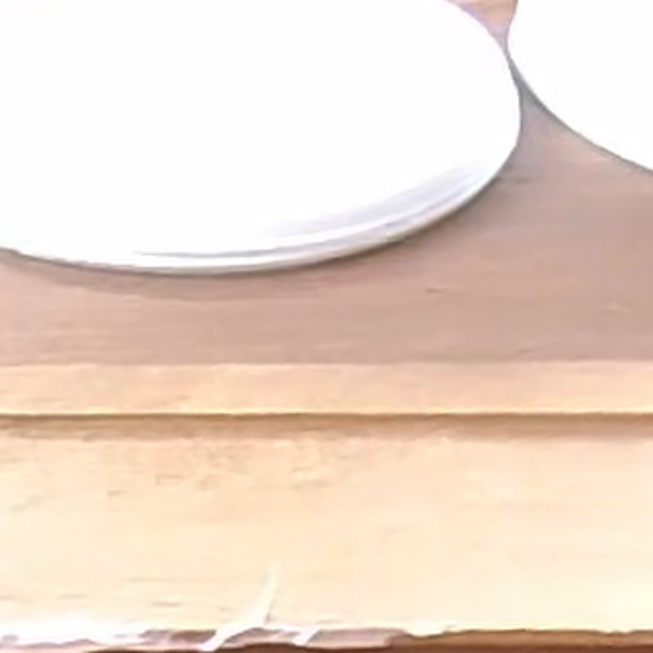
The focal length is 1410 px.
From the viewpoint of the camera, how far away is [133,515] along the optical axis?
261 mm

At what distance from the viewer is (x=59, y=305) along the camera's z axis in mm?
306

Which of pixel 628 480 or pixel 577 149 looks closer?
pixel 628 480

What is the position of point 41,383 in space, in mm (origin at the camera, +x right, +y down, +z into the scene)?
(-58, 12, 284)

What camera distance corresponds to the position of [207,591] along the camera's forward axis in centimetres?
25.1

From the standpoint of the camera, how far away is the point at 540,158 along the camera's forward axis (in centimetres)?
36.7

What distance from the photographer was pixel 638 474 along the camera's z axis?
0.278 metres

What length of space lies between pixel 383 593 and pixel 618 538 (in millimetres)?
45

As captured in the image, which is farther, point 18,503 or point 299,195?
point 299,195

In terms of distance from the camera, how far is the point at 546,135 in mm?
379

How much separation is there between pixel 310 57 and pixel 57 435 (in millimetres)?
160

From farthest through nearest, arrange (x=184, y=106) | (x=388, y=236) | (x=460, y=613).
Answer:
1. (x=184, y=106)
2. (x=388, y=236)
3. (x=460, y=613)

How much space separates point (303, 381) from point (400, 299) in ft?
0.120

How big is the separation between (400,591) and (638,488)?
0.053 m

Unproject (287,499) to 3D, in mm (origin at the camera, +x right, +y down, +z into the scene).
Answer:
(-7, 33, 267)

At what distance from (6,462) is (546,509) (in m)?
0.102

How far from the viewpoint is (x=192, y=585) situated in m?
0.252

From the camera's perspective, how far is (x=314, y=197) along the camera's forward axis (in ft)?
1.124

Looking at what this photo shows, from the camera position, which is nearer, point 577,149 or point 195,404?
point 195,404

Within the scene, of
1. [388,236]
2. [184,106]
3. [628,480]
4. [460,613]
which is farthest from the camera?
[184,106]

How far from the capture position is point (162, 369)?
0.950 ft

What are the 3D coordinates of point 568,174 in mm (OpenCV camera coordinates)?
(61, -39, 363)

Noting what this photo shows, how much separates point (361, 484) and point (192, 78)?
15.5 cm
